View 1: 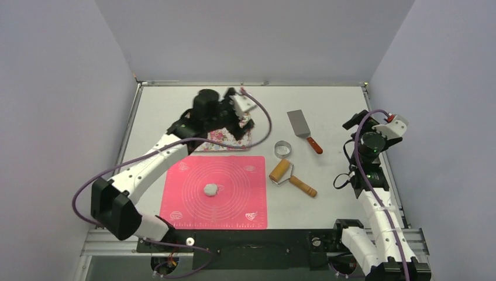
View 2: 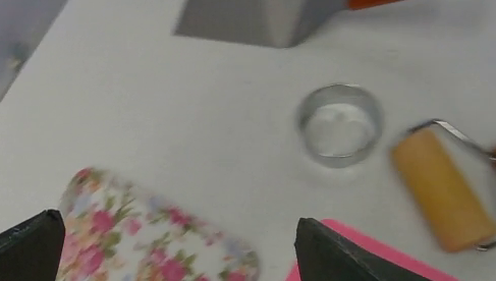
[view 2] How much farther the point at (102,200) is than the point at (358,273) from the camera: 34.3 cm.
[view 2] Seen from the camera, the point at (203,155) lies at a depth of 44.3 cm.
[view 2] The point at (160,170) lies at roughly 44.5 cm from the camera.
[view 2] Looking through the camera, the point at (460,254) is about 37.4 cm away.
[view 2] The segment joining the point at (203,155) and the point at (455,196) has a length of 22.2 cm.
